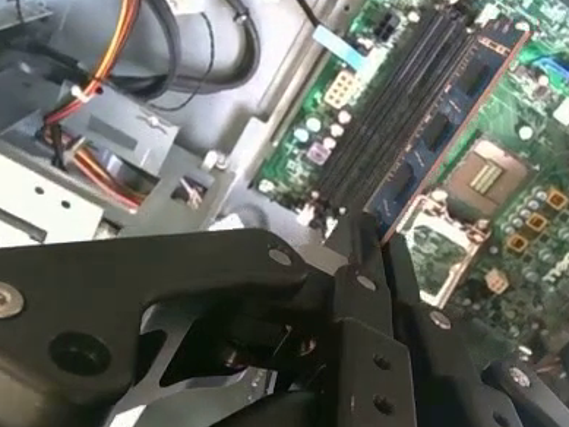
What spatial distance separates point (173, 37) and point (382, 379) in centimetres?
27.5

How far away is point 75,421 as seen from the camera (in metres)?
0.067

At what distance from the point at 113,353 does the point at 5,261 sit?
2.0 centimetres

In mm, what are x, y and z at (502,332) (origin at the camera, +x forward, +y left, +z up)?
(401, -158, -86)

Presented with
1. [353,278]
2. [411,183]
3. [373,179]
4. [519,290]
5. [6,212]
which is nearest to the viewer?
[353,278]

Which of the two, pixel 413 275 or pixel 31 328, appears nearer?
pixel 31 328

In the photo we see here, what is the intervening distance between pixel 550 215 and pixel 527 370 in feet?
0.900

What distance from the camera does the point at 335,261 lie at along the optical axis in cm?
13.2

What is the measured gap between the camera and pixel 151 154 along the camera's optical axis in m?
0.326

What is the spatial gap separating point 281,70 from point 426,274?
0.533 feet

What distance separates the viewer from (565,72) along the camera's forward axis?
0.317 m

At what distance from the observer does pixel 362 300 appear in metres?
0.113

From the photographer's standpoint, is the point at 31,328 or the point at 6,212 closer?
the point at 31,328

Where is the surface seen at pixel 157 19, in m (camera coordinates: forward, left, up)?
(0.315, 0.064, 0.099)

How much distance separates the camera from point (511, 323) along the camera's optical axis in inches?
15.57

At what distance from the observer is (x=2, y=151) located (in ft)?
0.731

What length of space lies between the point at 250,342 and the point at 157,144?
0.230m

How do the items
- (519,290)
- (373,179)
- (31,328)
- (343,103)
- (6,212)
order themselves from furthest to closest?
1. (519,290)
2. (373,179)
3. (343,103)
4. (6,212)
5. (31,328)

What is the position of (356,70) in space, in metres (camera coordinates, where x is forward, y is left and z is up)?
(0.323, -0.040, 0.078)

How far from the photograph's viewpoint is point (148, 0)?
0.310m

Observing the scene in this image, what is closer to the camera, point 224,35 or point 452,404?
point 452,404

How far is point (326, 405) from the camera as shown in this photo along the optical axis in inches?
3.14

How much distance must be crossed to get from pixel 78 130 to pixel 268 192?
4.52 inches
